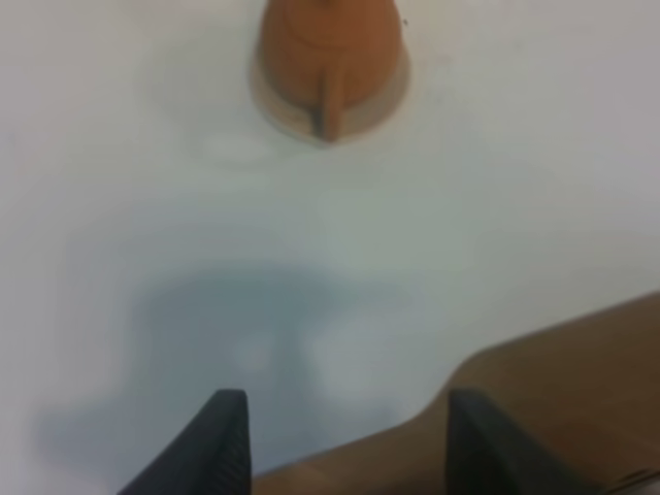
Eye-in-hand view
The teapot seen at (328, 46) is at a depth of 351 mm.
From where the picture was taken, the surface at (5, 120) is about 400 mm away.
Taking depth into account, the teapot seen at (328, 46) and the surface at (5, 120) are 213 mm apart.
